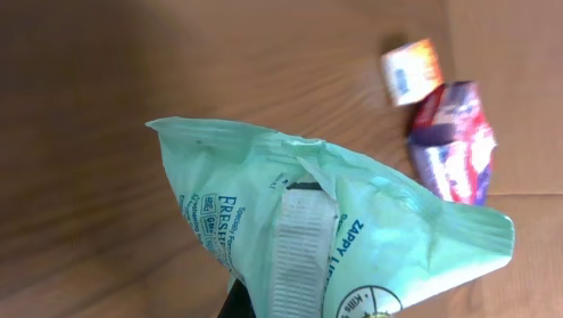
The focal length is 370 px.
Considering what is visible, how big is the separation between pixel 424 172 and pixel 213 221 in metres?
0.36

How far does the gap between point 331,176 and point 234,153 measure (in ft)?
0.08

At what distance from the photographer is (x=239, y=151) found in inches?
3.30

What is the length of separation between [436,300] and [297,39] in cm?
34.7

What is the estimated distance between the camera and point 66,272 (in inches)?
5.81

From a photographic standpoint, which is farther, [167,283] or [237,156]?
[167,283]

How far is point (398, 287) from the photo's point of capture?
6.6 cm

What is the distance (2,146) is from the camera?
136mm

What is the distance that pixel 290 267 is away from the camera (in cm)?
6.4

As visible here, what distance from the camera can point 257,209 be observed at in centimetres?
7.5

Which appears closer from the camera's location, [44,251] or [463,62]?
[44,251]

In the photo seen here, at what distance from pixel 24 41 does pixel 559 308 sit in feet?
2.28

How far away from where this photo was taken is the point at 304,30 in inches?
11.30

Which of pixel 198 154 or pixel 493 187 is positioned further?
pixel 493 187

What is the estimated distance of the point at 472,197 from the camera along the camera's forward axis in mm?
390

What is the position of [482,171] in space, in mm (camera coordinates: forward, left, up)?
(408, -226, -14)

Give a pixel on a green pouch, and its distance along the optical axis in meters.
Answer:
(382,233), 0.069 meters

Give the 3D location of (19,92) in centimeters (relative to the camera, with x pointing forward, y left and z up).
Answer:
(14.2, 10.0, 2.5)
